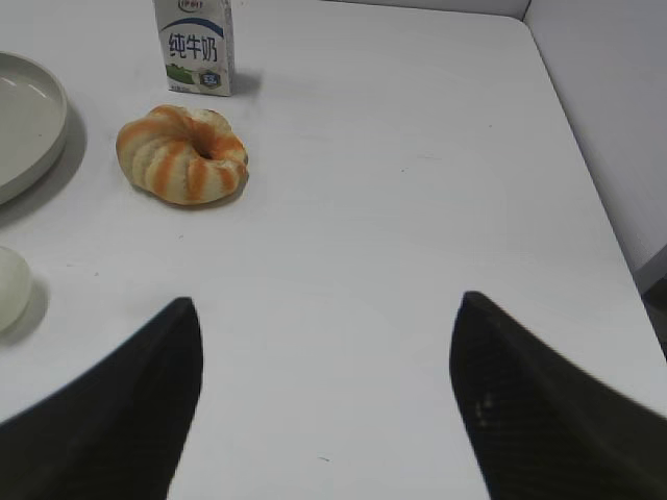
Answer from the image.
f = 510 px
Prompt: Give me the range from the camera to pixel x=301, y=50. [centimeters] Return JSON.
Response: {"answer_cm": 62}

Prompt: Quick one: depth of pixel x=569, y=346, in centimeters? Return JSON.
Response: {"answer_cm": 38}

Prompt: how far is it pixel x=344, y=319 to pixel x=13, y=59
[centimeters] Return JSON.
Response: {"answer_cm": 41}

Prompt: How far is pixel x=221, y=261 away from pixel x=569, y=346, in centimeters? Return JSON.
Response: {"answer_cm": 28}

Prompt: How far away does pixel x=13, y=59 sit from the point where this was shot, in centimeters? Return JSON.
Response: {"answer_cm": 50}

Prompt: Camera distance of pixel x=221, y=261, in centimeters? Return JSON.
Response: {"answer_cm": 42}

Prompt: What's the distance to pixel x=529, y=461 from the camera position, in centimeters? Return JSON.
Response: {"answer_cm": 8}

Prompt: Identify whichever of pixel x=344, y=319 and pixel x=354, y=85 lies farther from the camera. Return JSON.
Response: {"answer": "pixel x=354, y=85"}

